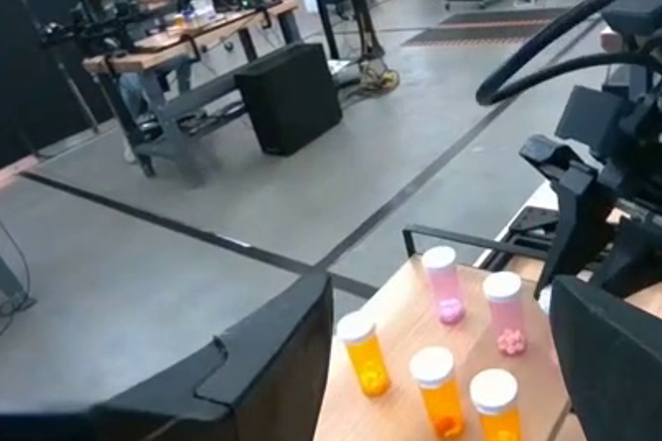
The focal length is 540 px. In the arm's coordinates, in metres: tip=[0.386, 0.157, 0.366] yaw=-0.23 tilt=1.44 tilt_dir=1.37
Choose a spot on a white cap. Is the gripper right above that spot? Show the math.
White cap: pixel (493, 385)
Where the gripper would land: below the picture
Offset right in the picture ≈ 0.004 m
Offset up in the picture ≈ 0.131 m
Picture right, in the arm's axes = (cos(yaw), sin(yaw)) = (cos(-0.23), sin(-0.23)) = (0.974, -0.228)
Picture up, in the arm's axes = (-sin(yaw), cos(yaw)) = (0.228, 0.974)
Move = offset right × picture right + offset up × picture up = 0.004 × (0.974, -0.228) + 0.131 × (0.228, 0.974) = (0.034, 0.127) m
New position = tip + move = (0.386, 0.157) + (0.034, 0.127) = (0.420, 0.284) m
Distance to move = √(0.034² + 0.127²) = 0.131 m
Lined up (within 0.02 m)? 0.131 ≥ 0.02, so no
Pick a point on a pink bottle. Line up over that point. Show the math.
Pink bottle: pixel (438, 259)
Where the gripper would land: below the picture
Offset right in the picture ≈ -0.020 m
Offset up in the picture ≈ 0.269 m
Picture right, in the arm's axes = (cos(yaw), sin(yaw)) = (cos(-0.23), sin(-0.23)) = (0.974, -0.228)
Picture up, in the arm's axes = (-sin(yaw), cos(yaw)) = (0.228, 0.974)
Move = offset right × picture right + offset up × picture up = -0.020 × (0.974, -0.228) + 0.269 × (0.228, 0.974) = (0.042, 0.267) m
New position = tip + move = (0.386, 0.157) + (0.042, 0.267) = (0.428, 0.424) m
Distance to move = √(0.042² + 0.267²) = 0.270 m
Lined up already (within 0.02 m)? 0.270 ≥ 0.02, so no
